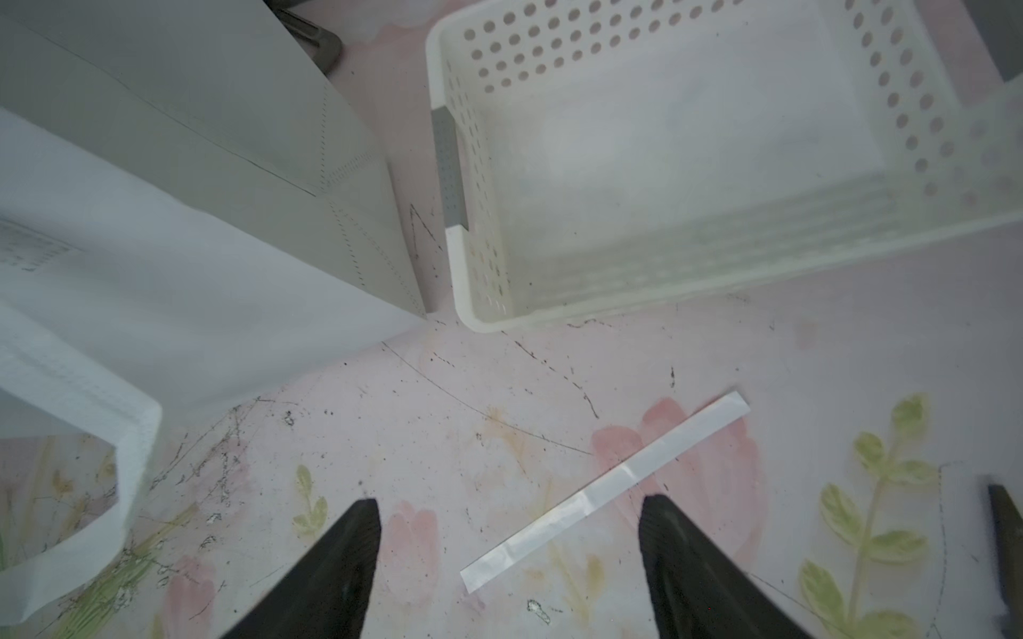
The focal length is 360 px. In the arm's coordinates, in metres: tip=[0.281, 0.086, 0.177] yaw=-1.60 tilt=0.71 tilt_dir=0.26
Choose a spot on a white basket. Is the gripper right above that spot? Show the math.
White basket: at (690, 147)
Spot straight below the gripper: (563, 438)
Gap right in the picture ≈ 0.102 m
Gap up in the picture ≈ 0.202 m
Picture right, in the arm's axes = (cos(yaw), sin(yaw)) = (cos(-1.60), sin(-1.60)) = (-0.029, -1.000)
Picture up, in the arm's axes = (-sin(yaw), cos(yaw)) = (1.000, -0.029)
Move = gap right × picture right + gap up × picture up = 0.102 × (-0.029, -1.000) + 0.202 × (1.000, -0.029) = (0.199, -0.108) m
Goal = tip + move = (0.281, 0.086) + (0.199, -0.108) = (0.480, -0.022) m
Length of the move = √(0.199² + (-0.108)²) = 0.226 m
Lined up (within 0.02 m)? 0.226 ≥ 0.02, so no
